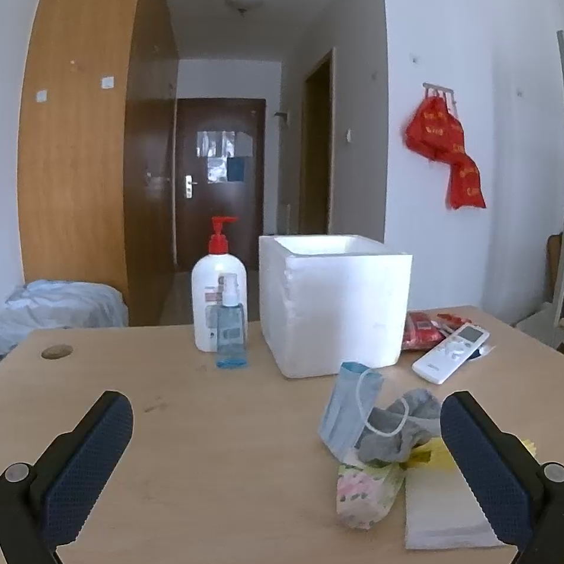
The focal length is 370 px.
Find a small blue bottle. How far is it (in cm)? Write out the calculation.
Position in the image: (232, 328)
Opposite edges: (231, 273), (231, 368)
Size in the image = 368 - 273 = 95 px
Real size: about 12.9 cm
Distance from the camera = focal length * real size / size in the image = 370 * 12.9 / 95 = 50.2 cm
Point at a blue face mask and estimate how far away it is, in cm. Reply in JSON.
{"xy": [357, 386], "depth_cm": 29.0}
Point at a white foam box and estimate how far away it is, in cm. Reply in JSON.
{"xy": [334, 295], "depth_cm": 44.0}
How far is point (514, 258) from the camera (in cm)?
198.0
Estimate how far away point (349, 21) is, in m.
1.876
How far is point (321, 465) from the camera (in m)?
0.307
